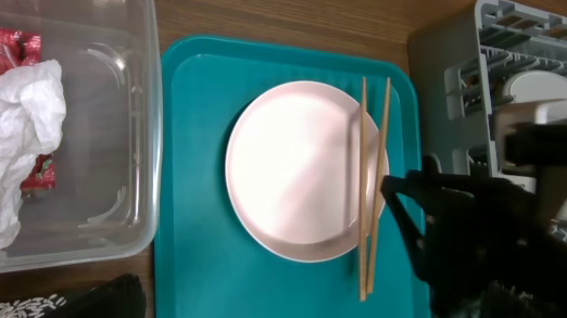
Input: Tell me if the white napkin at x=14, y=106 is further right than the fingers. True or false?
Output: False.
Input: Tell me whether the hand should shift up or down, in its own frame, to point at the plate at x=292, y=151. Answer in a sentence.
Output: In the gripper's own frame, the vertical direction toward the plate at x=292, y=151 is down.
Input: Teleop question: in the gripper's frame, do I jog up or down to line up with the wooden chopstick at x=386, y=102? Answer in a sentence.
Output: For pointing at the wooden chopstick at x=386, y=102, the required vertical shift in the gripper's own frame is down.
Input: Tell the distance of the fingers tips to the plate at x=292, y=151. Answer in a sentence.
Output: The gap between the jaw tips and the plate at x=292, y=151 is about 11.2 inches.
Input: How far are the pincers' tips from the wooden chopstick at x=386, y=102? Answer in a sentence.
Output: Measured at the fingertips, my distance to the wooden chopstick at x=386, y=102 is 13.3 inches.
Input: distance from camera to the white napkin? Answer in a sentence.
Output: In camera coordinates, the white napkin has a depth of 8.9 inches.
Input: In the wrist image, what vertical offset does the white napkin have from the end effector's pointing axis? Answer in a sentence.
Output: In the gripper frame, the white napkin's up/down displacement from the approach line is 0.3 inches up.
